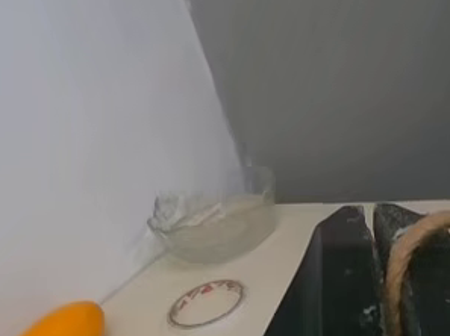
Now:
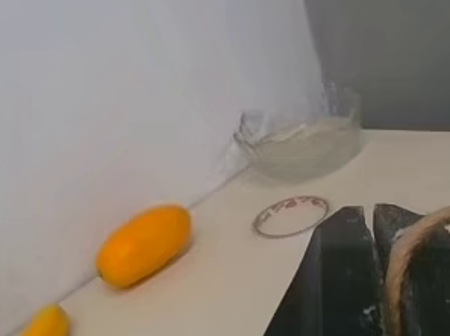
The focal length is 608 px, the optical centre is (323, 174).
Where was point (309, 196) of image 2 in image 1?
[225, 279]
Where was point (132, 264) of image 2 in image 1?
out of view
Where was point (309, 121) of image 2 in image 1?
[224, 201]
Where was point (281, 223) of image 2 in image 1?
[196, 311]
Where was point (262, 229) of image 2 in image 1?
[178, 318]
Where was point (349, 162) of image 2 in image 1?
[265, 241]
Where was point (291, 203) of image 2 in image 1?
[207, 288]
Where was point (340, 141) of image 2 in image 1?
[255, 220]
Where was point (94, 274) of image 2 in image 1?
out of view
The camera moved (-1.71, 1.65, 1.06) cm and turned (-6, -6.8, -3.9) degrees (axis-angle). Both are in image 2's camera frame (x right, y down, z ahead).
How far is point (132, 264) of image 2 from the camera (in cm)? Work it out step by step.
Same point in image 1: out of view, so can't triangulate
Depth ≈ 60.4 cm
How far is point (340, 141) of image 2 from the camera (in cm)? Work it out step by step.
Same point in image 1: (255, 220)
Lens distortion: small
With the camera's turn undone = (255, 220) rotated by (6, 6.8, 3.9) degrees = (327, 154)
Disparity in x = 327 − 340 = -13 px
Pixels from centre = 327 − 323 = 4 px
Depth = (focal length × move right − pixels from centre × move ahead) / disparity = (608 × (-1.71) − 4 × 1.06) / (-13) = (-1039.68 − 4.24) / (-13) = -1043.92 / (-13) = 80.3 cm
